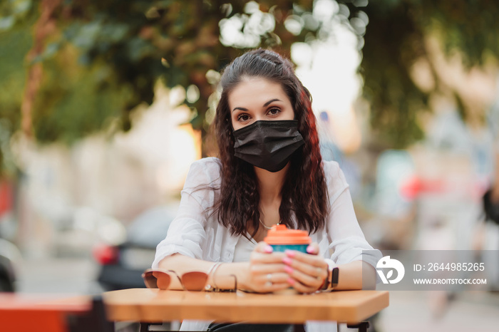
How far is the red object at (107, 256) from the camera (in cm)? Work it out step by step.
Edges: (93, 255), (119, 255)
Physical span ≈ 29.5 cm
Span in the image = 119 − 93 = 26 px
Focal length ≈ 590 px
Depth = focal length × physical span / span in the image = 590 × 29.5 / 26 = 669.4 cm
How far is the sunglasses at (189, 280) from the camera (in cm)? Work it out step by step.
Edges: (143, 278), (236, 282)
Physical span ≈ 31.3 cm
Span in the image = √((236 − 143)² + (282 − 278)²) = 93 px
Depth = focal length × physical span / span in the image = 590 × 31.3 / 93 = 198.6 cm
